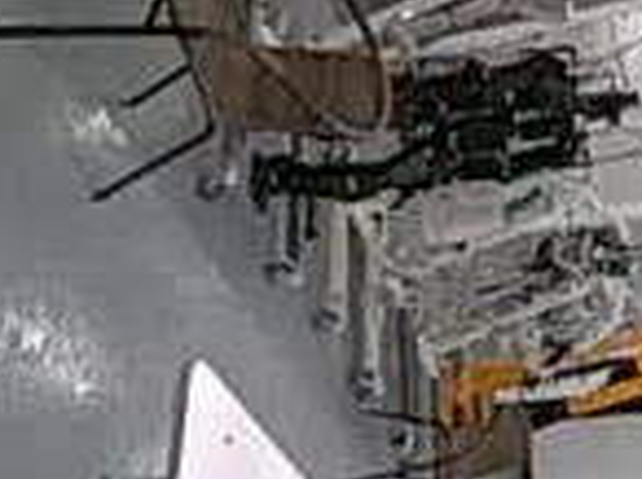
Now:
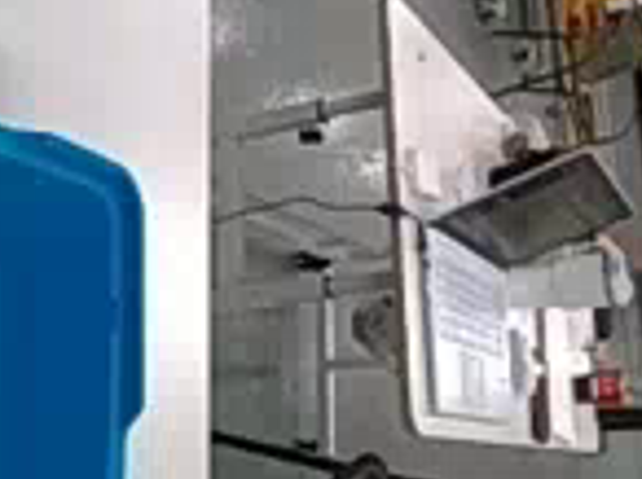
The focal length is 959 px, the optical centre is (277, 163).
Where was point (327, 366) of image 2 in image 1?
out of view
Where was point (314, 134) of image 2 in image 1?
out of view
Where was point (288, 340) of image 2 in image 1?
out of view
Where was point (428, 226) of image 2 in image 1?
out of view
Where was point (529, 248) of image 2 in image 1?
out of view
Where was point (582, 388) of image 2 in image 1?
out of view
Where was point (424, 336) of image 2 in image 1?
out of view
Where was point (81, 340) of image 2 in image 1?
out of view
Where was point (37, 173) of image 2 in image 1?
out of view
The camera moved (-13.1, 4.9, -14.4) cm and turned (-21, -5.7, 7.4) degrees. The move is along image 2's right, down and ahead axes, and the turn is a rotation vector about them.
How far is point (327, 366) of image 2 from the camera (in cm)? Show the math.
In image 1: out of view, so can't triangulate
Estimated depth ≈ 239.1 cm
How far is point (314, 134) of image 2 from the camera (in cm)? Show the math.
In image 1: out of view, so can't triangulate
Estimated depth ≈ 143.4 cm
